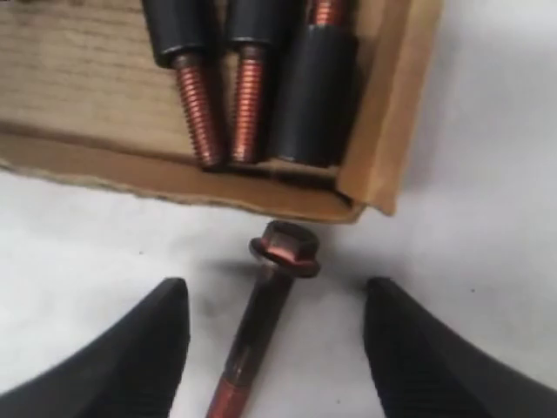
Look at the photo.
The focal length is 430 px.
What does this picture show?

Two dark gripper fingers reach towards a flanged hex-head bolt on a pale surface, beside an open cardboard box holding threaded parts with black cylindrical ends.

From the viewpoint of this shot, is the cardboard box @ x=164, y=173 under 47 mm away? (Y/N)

N.

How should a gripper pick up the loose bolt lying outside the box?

Close the jaws on either side of its shank, just below the head, and lift it gently clear of the box's edge.

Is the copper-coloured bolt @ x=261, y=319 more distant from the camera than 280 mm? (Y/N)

N.

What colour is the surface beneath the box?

The surface is white or pale grey.

